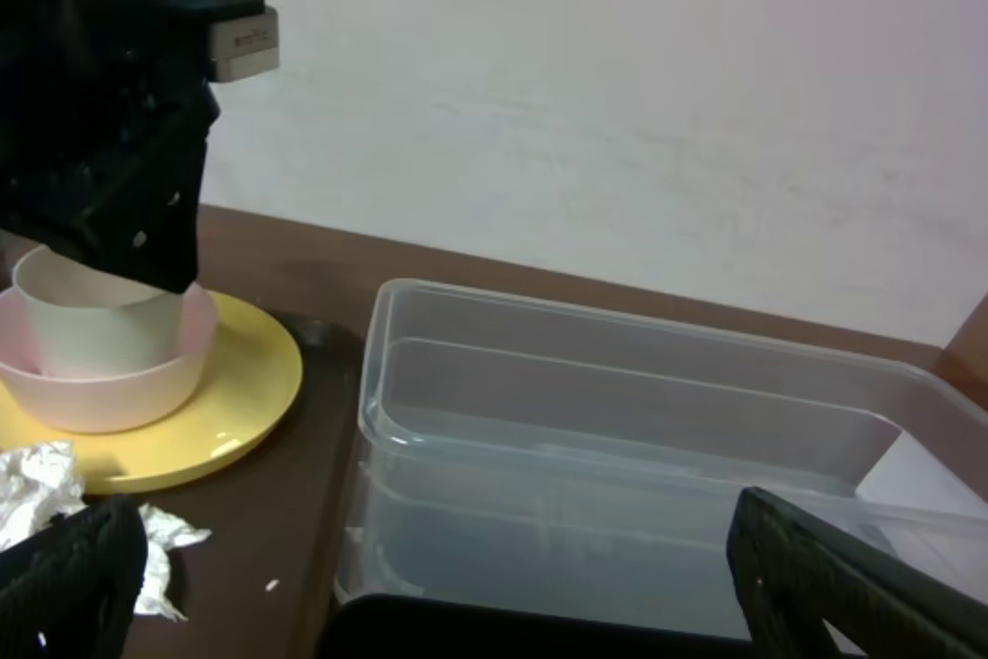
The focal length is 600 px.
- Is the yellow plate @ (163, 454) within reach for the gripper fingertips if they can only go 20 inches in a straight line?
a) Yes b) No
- a
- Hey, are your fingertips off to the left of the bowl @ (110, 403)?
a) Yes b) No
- b
